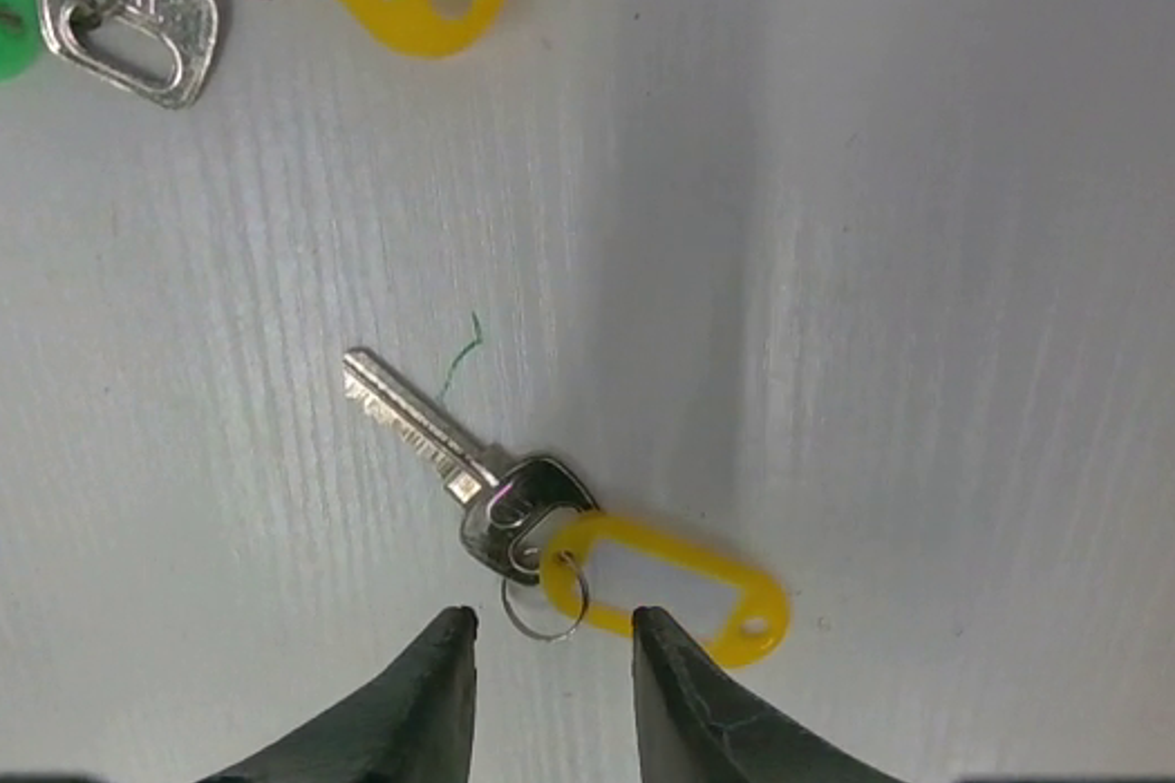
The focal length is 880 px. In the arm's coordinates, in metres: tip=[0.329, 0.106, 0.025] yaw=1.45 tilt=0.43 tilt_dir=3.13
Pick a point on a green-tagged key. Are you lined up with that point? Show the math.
Green-tagged key: at (25, 19)
Spot straight below the gripper: (559, 584)
Error right in the image ~ -0.074 m
Error up in the image ~ 0.091 m
Image right, in the arm's axes = (cos(yaw), sin(yaw)) = (cos(1.45), sin(1.45)) = (0.121, 0.993)
Image up, in the arm's axes = (-sin(yaw), cos(yaw)) = (-0.993, 0.121)
Move = error right * image right + error up * image up = -0.074 * (0.121, 0.993) + 0.091 * (-0.993, 0.121) = (-0.099, -0.062) m
Goal = tip + move = (0.329, 0.106) + (-0.099, -0.062) = (0.230, 0.044) m
Length of the move = sqrt((-0.099)**2 + (-0.062)**2) = 0.117 m
Lined up (within 0.02 m)? 0.117 >= 0.02, so no
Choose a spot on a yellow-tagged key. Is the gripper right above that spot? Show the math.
Yellow-tagged key: at (757, 623)
Spot straight below the gripper: (559, 584)
Error right in the image ~ 0.037 m
Error up in the image ~ -0.009 m
Image right, in the arm's axes = (cos(yaw), sin(yaw)) = (cos(1.45), sin(1.45)) = (0.121, 0.993)
Image up, in the arm's axes = (-sin(yaw), cos(yaw)) = (-0.993, 0.121)
Move = error right * image right + error up * image up = 0.037 * (0.121, 0.993) + (-0.009) * (-0.993, 0.121) = (0.013, 0.036) m
Goal = tip + move = (0.329, 0.106) + (0.013, 0.036) = (0.342, 0.142) m
Length of the move = sqrt(0.013**2 + 0.036**2) = 0.038 m
Lined up (within 0.02 m)? 0.038 >= 0.02, so no
